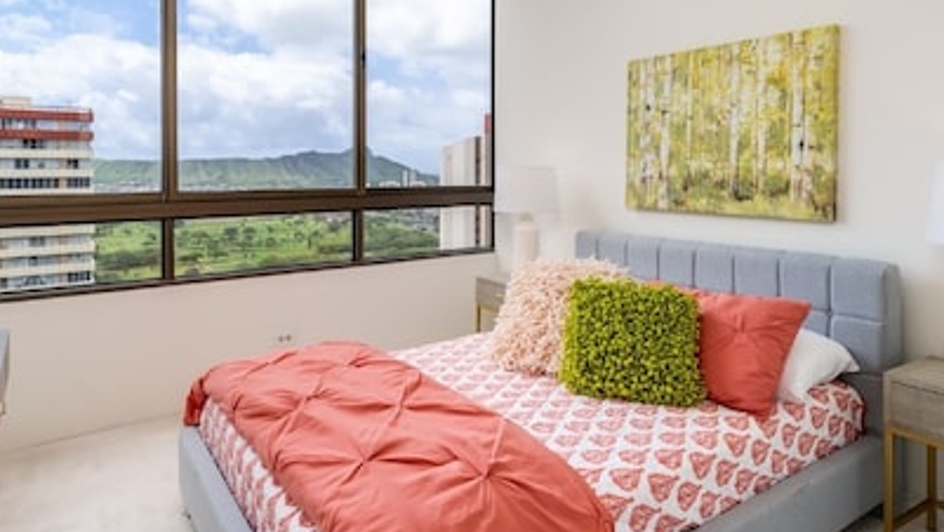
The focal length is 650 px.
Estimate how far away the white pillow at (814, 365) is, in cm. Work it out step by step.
Edge pixels: (783, 366), (859, 366)
Real size ~ 26.7 cm
Apparent size = 859 - 783 = 76 px
Distance from the camera = focal length * real size / apparent size = 650 * 26.7 / 76 = 228.4 cm
